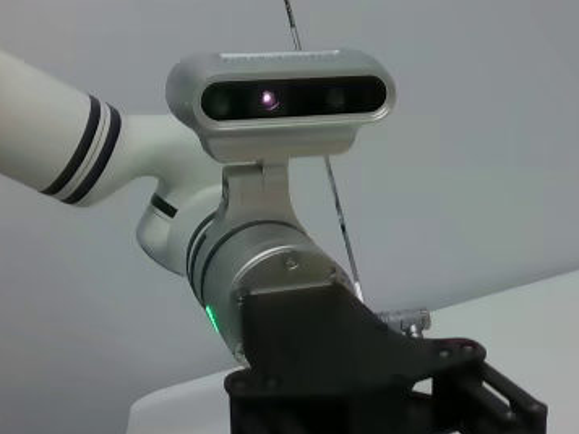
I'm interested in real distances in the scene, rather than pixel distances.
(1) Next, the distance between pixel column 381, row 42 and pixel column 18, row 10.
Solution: Somewhere around 296 mm.
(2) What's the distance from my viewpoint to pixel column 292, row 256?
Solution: Looks like 400 mm.
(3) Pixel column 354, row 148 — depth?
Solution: It's 846 mm away.
